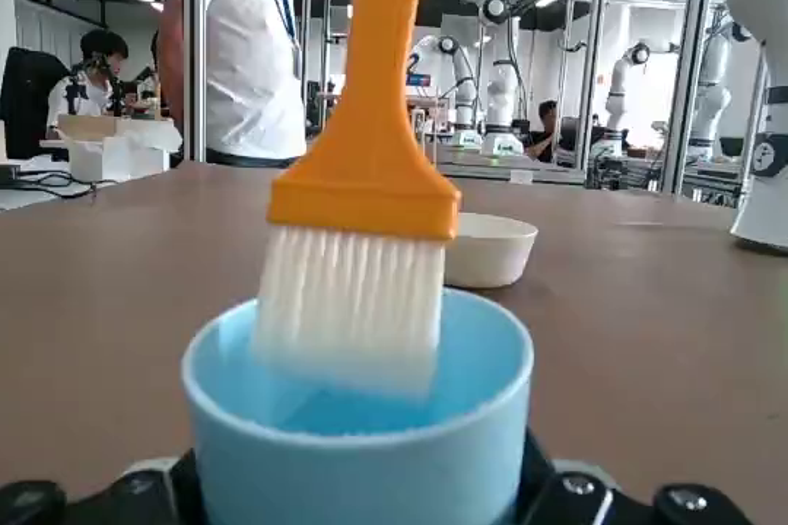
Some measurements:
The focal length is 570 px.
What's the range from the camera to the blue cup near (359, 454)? Approximately 8.2 centimeters
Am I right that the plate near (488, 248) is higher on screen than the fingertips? Yes
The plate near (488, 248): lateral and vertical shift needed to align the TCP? 6.7 centimeters right and 0.2 centimeters up
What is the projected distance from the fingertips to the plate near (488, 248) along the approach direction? Approximately 29.8 centimeters
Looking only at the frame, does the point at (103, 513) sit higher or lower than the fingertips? Lower
